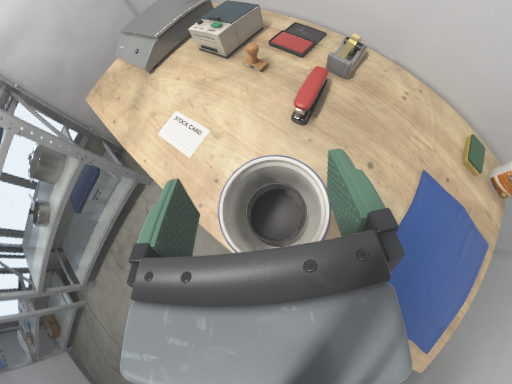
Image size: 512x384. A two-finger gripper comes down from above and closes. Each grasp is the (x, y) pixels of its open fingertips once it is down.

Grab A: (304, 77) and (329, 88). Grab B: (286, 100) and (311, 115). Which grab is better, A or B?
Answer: A

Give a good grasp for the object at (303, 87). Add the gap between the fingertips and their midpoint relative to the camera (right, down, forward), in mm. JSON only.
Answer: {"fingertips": [[299, 87], [324, 96]], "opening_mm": 57, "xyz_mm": [117, -211, 375]}

